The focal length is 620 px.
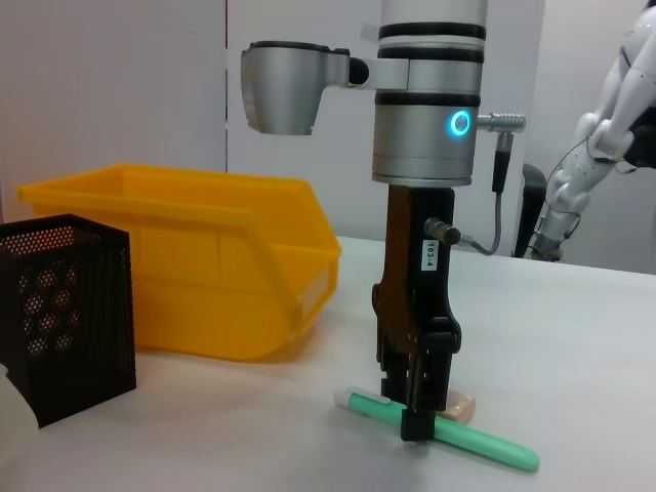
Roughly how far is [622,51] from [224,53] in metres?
1.466

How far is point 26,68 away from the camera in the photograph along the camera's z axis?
517mm

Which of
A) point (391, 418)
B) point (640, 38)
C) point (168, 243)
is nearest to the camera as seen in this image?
point (391, 418)

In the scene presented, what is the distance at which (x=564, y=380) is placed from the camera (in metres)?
0.466

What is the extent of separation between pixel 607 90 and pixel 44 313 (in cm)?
193.4

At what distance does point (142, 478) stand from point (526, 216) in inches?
69.95

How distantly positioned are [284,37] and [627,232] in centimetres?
187.5

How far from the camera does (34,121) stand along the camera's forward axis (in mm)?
532

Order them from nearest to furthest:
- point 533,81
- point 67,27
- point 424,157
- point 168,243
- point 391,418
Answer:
point 424,157 < point 391,418 < point 168,243 < point 67,27 < point 533,81

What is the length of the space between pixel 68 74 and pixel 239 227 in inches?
10.23

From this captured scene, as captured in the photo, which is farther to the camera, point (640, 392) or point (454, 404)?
point (640, 392)

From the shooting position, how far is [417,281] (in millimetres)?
335

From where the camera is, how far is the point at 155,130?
0.707 m

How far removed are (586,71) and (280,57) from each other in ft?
7.300

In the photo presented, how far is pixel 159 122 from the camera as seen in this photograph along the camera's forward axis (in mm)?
711

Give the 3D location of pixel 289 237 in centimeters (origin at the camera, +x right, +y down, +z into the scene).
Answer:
(-2.8, -1.0, 55.7)

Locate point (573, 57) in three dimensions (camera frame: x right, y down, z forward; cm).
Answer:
(89.0, -67.4, 222.6)

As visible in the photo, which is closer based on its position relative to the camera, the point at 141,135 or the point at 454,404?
the point at 454,404

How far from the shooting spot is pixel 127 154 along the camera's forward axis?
2.175 feet

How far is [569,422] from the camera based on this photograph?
0.410 metres

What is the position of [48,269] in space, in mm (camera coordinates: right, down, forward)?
(-155, 12, 358)

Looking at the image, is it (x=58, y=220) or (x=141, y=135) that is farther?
(x=141, y=135)

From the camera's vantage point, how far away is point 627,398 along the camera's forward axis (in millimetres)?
446
